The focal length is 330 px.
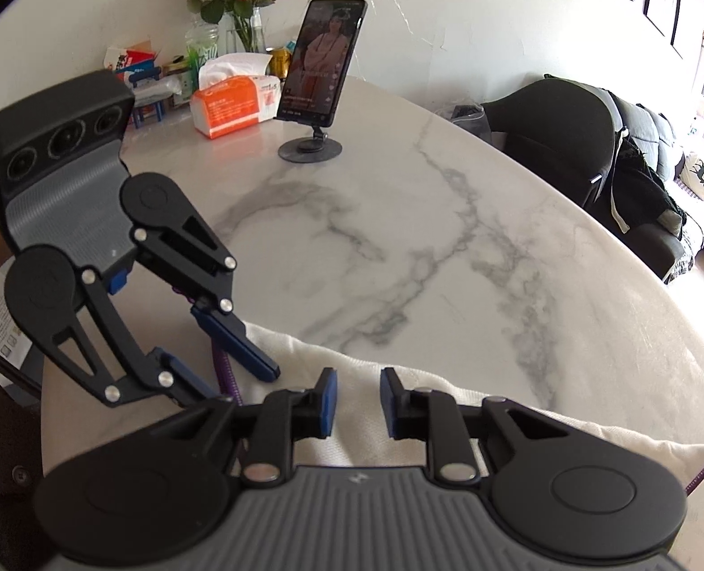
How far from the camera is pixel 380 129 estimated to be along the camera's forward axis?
471mm

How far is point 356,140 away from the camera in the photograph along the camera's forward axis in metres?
0.438

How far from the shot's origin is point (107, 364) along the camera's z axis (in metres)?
0.193

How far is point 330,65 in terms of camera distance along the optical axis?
31.3 centimetres

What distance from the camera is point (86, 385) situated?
10.7cm

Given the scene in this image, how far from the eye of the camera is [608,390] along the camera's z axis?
181 mm

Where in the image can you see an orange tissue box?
[233,105]

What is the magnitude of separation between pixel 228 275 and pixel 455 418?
15.5cm

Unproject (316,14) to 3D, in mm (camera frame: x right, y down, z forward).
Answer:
(-45, -320, 295)

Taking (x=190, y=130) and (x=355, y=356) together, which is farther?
(x=190, y=130)

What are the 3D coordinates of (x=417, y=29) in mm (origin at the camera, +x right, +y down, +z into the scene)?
(181, -738, 738)

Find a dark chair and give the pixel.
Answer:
[562, 129]

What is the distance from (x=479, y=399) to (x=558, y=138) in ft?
3.391

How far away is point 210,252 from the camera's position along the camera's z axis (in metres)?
0.182

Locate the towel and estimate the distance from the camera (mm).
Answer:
(360,367), 184 mm

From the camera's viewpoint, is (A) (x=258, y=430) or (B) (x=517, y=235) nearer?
(A) (x=258, y=430)

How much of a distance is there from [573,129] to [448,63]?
44.3 cm

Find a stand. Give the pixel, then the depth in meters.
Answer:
[309,150], 0.403 meters

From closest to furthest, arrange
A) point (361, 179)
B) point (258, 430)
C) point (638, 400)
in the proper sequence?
point (258, 430) → point (638, 400) → point (361, 179)

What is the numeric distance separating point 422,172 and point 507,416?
1.145ft

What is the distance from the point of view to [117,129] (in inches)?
5.67
